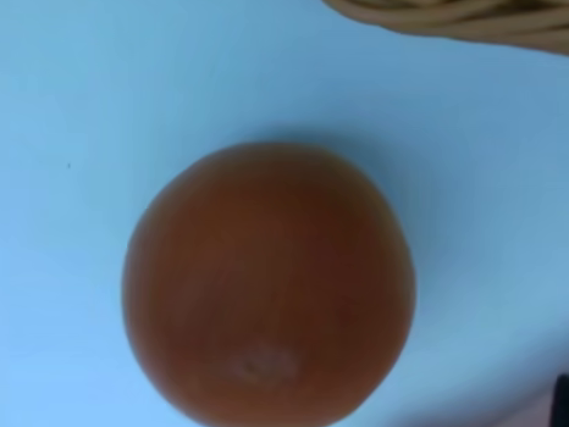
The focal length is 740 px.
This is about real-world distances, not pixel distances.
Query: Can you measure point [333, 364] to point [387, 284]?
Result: about 2.0 centimeters
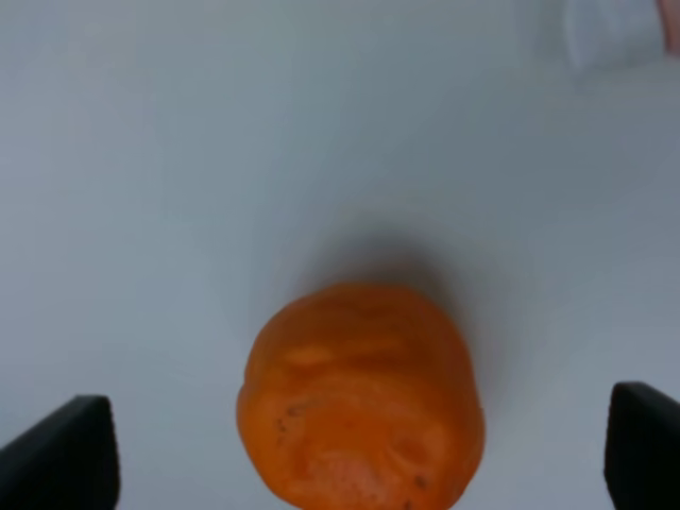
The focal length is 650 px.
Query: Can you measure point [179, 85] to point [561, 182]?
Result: about 12.6 centimeters
